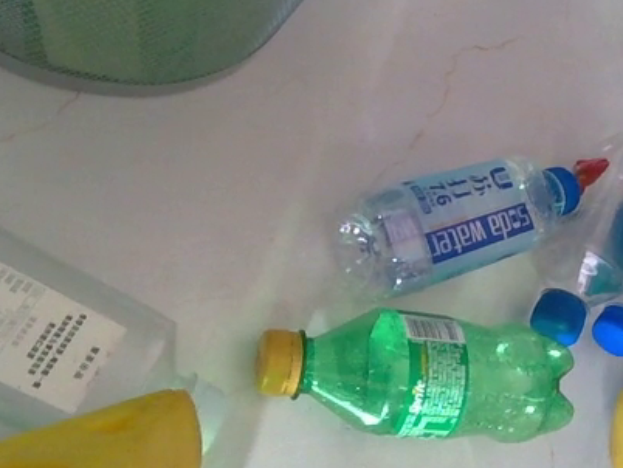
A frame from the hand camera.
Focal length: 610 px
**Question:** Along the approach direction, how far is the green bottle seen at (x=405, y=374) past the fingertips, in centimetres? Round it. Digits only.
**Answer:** 14

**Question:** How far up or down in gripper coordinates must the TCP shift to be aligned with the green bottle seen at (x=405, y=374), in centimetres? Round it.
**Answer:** down 12

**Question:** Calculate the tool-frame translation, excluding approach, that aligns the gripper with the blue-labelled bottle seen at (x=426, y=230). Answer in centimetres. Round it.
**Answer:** right 1; down 7

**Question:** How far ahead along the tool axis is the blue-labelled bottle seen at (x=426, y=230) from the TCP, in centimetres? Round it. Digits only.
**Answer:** 20

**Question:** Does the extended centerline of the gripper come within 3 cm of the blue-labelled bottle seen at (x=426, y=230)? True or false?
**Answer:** false

